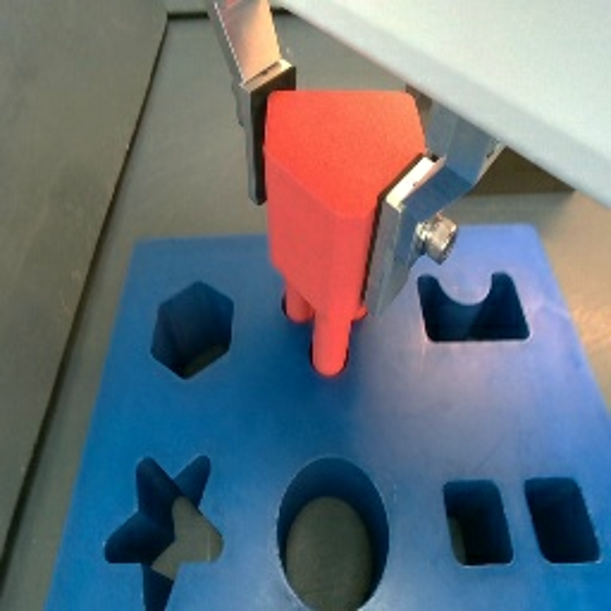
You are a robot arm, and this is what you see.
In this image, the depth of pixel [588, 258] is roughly 0.264 metres.
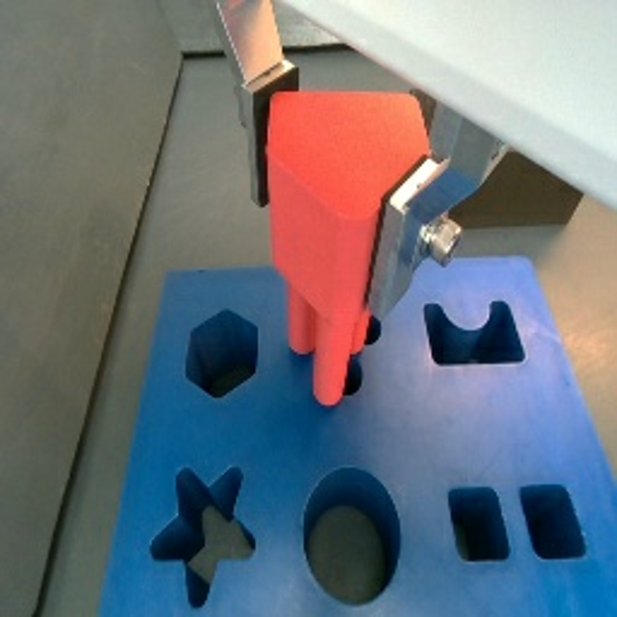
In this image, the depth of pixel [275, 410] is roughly 0.195 metres.
